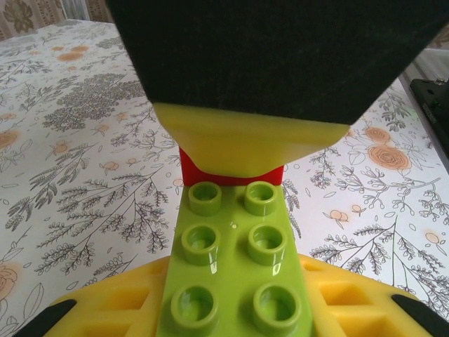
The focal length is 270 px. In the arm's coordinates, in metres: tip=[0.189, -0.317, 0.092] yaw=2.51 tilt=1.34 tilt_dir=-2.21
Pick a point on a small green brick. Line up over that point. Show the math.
Small green brick: pixel (234, 283)
Spot straight below the gripper: (232, 268)
Gap right in the image: about 0.000 m
Gap up in the image: about -0.020 m
Image right, in the arm's axes = (cos(yaw), sin(yaw)) = (cos(2.51), sin(2.51)) = (-0.807, 0.590)
Image up, in the arm's axes = (-sin(yaw), cos(yaw)) = (-0.590, -0.807)
Move = gap right * image right + gap up * image up = 0.000 * (-0.807, 0.590) + (-0.020) * (-0.590, -0.807) = (0.012, 0.016) m
Goal = tip + move = (0.189, -0.317) + (0.012, 0.016) = (0.201, -0.301) m
Length of the move = sqrt(0.012^2 + 0.016^2) = 0.02000 m
Lined up before the move (within 0.02 m)? 0.02000 >= 0.02, so no
